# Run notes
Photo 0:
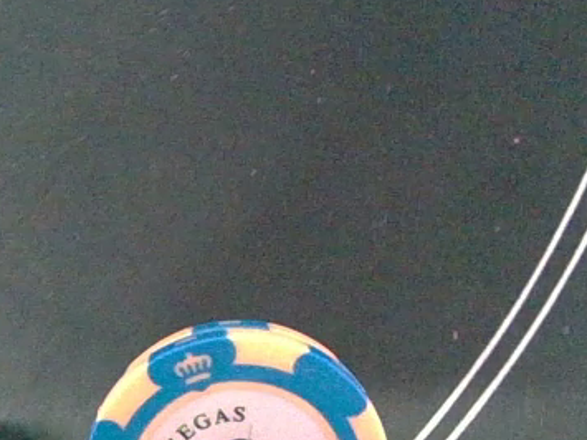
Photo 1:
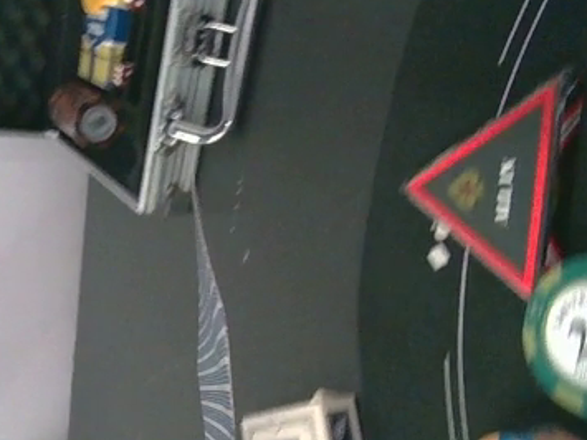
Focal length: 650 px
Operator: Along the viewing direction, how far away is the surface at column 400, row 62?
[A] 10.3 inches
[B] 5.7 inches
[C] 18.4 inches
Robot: [A] 10.3 inches
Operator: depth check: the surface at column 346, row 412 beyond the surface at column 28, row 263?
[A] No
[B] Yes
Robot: [A] No
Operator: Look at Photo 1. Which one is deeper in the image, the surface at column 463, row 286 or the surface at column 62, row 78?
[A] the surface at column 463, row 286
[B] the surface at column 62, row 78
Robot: [B] the surface at column 62, row 78
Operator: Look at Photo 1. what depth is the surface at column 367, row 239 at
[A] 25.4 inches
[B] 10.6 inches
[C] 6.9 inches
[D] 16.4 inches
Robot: [B] 10.6 inches
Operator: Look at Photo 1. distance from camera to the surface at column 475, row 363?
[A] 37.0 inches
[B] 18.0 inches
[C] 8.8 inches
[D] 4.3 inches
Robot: [C] 8.8 inches
